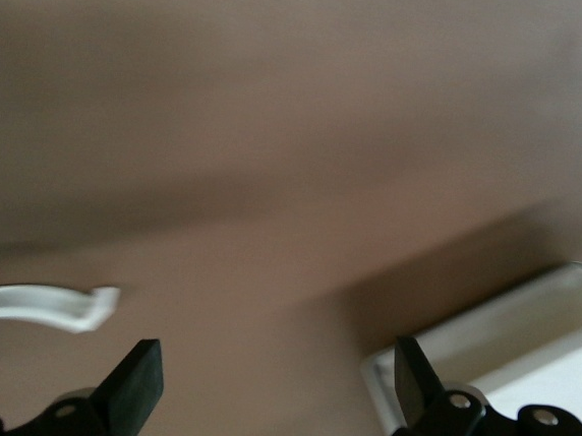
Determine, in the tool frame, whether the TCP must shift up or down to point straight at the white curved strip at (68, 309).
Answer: down
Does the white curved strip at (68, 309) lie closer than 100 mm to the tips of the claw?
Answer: no
